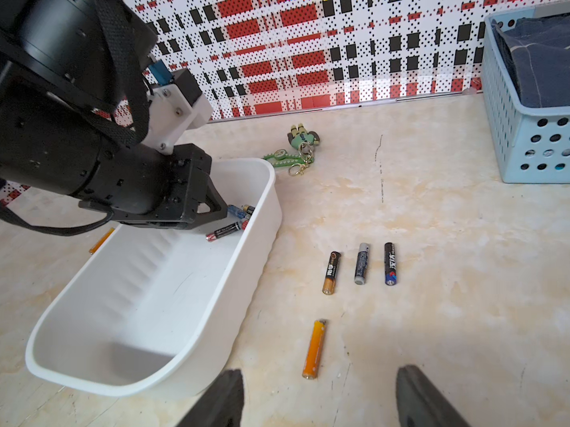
(1) Which way is the white storage tray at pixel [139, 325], left or right of the gripper jaws?
Solution: Left.
(2) Say how far the tool tip is from the orange battery at pixel [317, 336]. I need it in inches.
Solution: 5.3 inches.
(3) Relative to my fingertips, how far to the side is the dark battery at pixel [389, 258]? I need it in inches.
Solution: Right by 2.7 inches.
(4) In this picture, how far from the camera is the dark battery at pixel [389, 258]? I need it in inches.
Solution: 10.3 inches.
(5) How far should the end effector advance along its axis to be level with the white storage tray? I need it in inches.
Solution: 5.9 inches.
